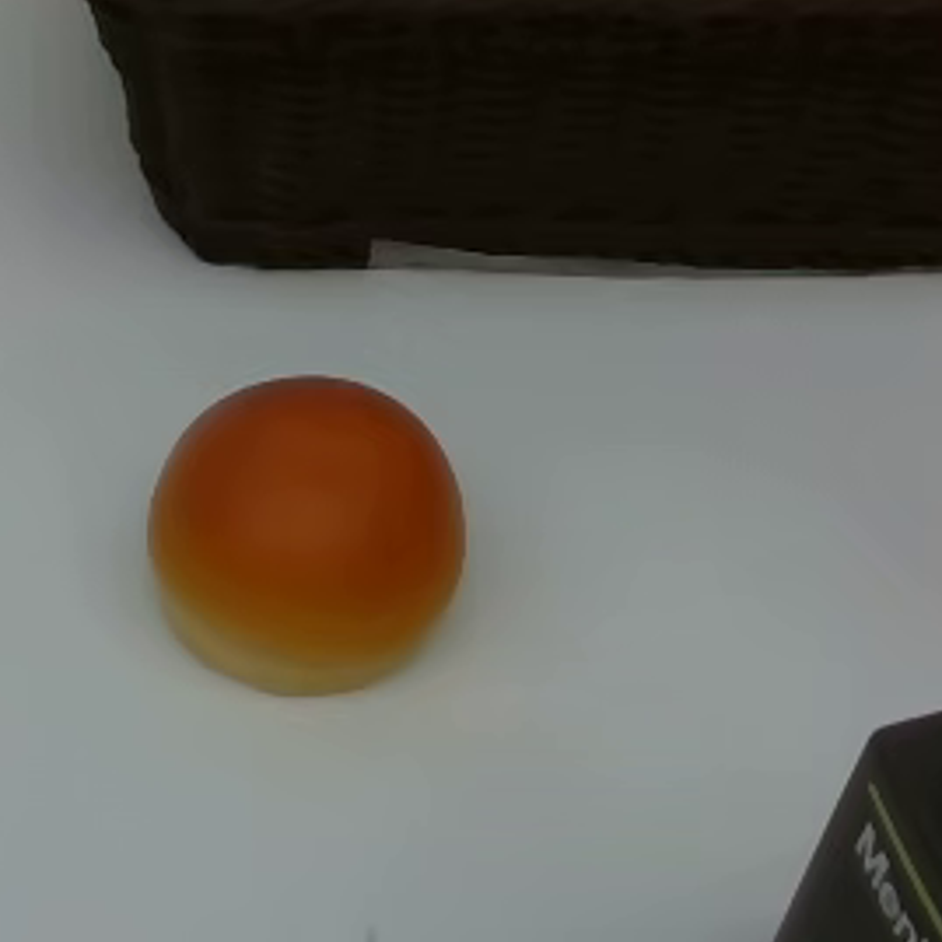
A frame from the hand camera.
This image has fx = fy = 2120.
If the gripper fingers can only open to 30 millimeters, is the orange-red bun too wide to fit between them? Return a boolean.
true

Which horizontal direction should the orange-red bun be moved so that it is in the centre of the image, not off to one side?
right

